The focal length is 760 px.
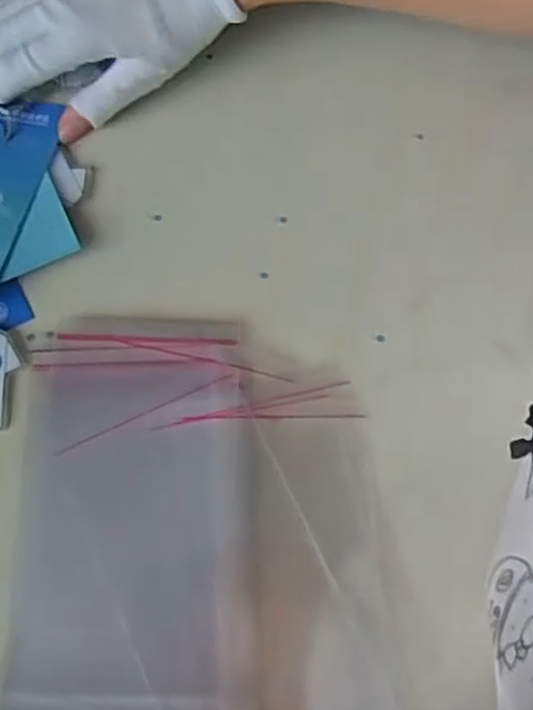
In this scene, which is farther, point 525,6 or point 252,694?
point 525,6

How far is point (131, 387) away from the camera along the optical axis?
0.37 meters

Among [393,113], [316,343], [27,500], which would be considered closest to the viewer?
[27,500]

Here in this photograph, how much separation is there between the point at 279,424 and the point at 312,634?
0.10 m

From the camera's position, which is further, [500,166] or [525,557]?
[500,166]

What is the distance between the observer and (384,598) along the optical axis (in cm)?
34.3

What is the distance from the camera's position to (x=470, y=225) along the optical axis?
0.41 m

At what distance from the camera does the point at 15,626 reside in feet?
1.08

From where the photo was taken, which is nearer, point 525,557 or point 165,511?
point 525,557

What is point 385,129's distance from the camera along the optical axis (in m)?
0.43

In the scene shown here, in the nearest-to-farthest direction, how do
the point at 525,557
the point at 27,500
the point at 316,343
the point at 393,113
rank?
the point at 525,557 → the point at 27,500 → the point at 316,343 → the point at 393,113

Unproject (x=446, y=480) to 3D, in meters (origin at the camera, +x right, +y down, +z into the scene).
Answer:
(0.085, 0.059, 0.360)

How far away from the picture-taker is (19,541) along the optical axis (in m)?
0.34

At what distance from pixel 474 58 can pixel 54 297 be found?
11.16 inches

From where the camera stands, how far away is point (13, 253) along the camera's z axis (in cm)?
38.9

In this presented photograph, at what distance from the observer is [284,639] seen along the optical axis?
1.106ft

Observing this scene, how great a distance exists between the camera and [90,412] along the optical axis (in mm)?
363

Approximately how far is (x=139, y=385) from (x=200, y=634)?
0.12 m

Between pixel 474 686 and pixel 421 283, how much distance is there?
0.19m

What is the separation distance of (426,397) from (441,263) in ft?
0.24

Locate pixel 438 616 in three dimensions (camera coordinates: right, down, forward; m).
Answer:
(0.076, 0.115, 0.337)

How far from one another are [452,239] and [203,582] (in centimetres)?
21.8

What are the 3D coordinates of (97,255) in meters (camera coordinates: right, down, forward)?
(-0.088, -0.052, 0.394)
